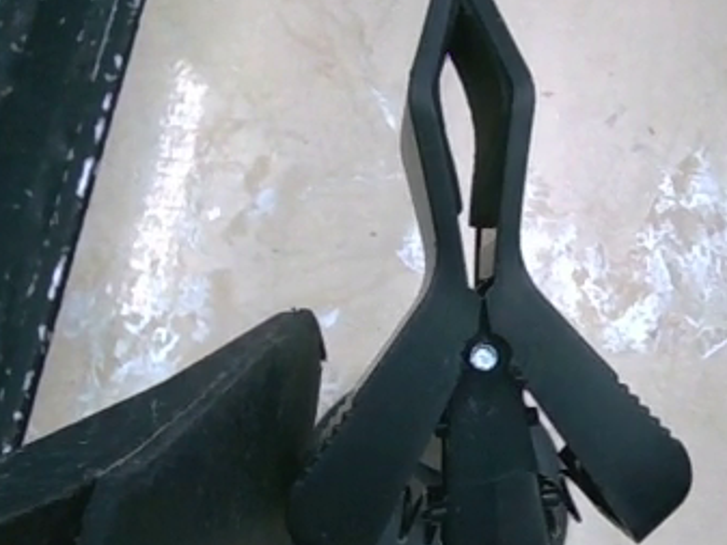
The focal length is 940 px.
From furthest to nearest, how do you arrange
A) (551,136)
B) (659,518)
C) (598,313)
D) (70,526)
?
(551,136) → (598,313) → (659,518) → (70,526)

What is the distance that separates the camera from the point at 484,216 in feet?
0.401

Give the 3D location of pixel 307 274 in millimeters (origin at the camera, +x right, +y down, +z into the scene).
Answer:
(-22, 1, 413)

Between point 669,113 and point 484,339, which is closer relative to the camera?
point 484,339

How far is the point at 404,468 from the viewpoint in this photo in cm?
11.8

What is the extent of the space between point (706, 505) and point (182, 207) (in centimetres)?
25.6

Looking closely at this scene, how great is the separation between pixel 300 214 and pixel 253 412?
0.303m

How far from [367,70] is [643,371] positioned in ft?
0.620

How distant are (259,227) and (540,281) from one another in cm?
12.4

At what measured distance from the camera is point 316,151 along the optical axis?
0.432 m

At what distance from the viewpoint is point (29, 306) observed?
41.0 cm

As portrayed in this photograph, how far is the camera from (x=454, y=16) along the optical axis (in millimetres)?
121

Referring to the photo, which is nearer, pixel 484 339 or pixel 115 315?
pixel 484 339

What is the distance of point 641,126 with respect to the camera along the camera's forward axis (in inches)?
16.97

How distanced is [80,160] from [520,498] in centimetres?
34.9

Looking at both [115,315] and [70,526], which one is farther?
[115,315]

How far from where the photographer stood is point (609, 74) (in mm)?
441

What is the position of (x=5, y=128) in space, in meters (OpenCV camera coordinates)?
(-0.150, -0.063, 0.435)

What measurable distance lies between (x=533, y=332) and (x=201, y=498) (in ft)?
0.143

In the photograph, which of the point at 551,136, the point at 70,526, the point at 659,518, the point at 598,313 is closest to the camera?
the point at 70,526

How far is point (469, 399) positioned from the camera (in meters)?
0.120

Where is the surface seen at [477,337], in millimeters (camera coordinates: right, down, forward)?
(15, 8, 119)

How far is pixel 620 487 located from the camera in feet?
0.387
